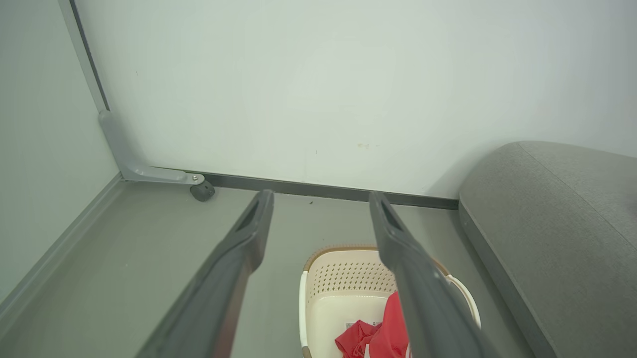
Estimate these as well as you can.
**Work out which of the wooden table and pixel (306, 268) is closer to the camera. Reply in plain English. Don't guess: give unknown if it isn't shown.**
unknown

**How far do you reckon pixel (181, 201) is from pixel (176, 209)? Reply in plain English.**
Approximately 3.2 centimeters.

**Work out how far pixel (122, 31) is from the camera's viewpoint. Reply in plain English.**
The camera is 47.6 centimeters from pixel (122, 31).

